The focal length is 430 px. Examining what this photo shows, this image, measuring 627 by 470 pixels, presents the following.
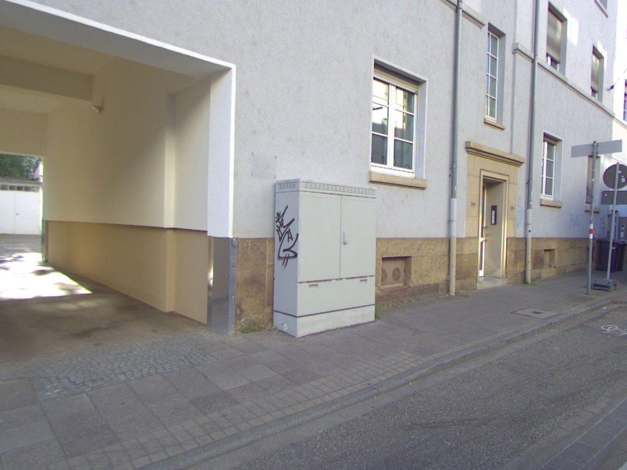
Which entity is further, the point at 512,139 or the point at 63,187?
the point at 63,187

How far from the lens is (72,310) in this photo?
6.26 m

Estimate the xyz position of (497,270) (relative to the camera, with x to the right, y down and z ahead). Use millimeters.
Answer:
(4356, 818, 9927)

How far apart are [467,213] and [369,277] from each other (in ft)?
12.1

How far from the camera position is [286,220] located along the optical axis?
5349mm

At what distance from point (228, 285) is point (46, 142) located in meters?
10.6

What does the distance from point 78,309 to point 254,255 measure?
9.68 feet

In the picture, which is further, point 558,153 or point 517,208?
point 558,153

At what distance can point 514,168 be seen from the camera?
9910 mm

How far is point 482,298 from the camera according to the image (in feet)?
25.8

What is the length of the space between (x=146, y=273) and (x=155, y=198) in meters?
1.28

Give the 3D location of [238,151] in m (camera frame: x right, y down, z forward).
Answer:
(-0.89, -0.96, 5.17)

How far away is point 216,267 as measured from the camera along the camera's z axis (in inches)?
206

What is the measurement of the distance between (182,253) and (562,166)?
36.0 ft

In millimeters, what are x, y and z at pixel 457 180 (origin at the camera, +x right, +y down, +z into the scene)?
(2862, -1034, 8320)

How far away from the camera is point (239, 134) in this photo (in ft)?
16.9

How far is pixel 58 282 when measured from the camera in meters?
8.79

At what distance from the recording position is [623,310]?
754cm

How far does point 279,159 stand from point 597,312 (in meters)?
6.20

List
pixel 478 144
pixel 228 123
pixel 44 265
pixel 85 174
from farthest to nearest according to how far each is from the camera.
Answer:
pixel 44 265 → pixel 85 174 → pixel 478 144 → pixel 228 123

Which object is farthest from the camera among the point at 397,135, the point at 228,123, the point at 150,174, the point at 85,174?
the point at 85,174

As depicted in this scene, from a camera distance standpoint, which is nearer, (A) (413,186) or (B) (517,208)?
(A) (413,186)

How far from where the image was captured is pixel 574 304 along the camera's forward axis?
7.55 meters
